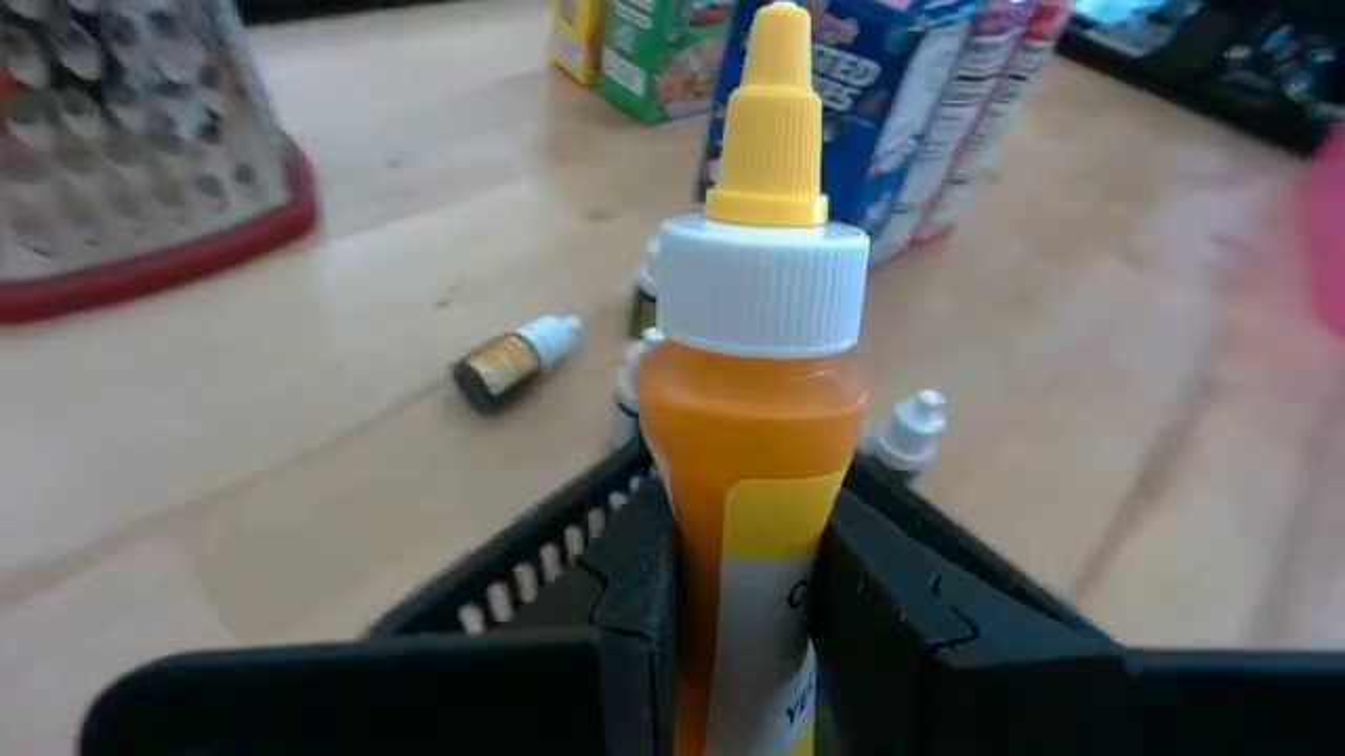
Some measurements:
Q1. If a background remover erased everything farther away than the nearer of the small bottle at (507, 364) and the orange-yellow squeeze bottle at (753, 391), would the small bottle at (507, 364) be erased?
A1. yes

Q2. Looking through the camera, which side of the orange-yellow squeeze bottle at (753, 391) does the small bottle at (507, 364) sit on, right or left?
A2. left

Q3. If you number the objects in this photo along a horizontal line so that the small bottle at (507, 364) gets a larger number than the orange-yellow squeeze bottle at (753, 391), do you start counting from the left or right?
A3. right

